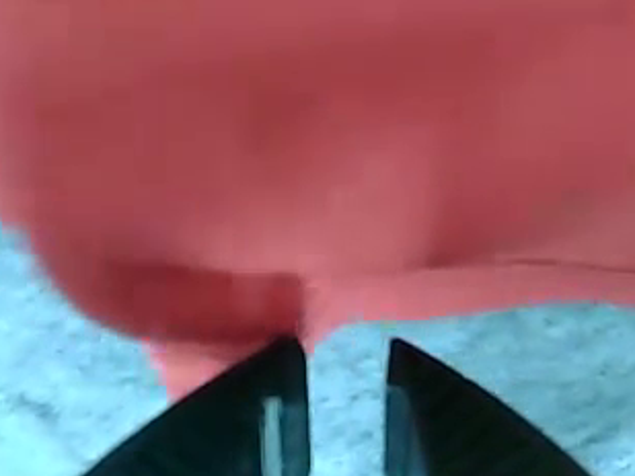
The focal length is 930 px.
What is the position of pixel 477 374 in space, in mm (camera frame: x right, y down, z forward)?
(30, 25, 172)

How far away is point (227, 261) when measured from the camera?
0.421ft

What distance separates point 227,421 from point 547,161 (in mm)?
54

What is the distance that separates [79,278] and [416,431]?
0.050m

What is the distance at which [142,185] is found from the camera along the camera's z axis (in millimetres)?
116

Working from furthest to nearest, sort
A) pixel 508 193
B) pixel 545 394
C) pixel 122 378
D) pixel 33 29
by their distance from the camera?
pixel 545 394 > pixel 122 378 > pixel 508 193 > pixel 33 29

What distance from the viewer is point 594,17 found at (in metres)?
0.111

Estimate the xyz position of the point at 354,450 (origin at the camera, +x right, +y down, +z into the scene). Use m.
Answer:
(0.007, 0.043, 0.187)

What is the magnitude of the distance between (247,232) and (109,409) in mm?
57

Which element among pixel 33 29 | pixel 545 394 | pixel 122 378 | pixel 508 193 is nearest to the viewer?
pixel 33 29

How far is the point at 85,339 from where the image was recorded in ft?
0.485

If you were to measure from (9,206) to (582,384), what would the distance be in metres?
0.115

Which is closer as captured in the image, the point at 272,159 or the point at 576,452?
the point at 272,159

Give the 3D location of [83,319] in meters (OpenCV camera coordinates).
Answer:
(-0.036, 0.012, 0.145)

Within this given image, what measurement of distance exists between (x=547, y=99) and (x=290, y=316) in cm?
5.0

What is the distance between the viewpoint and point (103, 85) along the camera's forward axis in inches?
4.14

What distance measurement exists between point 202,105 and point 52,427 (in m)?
0.082

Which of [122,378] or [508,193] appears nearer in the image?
[508,193]

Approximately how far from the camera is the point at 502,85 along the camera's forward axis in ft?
0.370

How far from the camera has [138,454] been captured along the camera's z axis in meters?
0.107

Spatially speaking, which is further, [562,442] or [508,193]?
[562,442]

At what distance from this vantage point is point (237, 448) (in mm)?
109

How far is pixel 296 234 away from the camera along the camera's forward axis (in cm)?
12.5
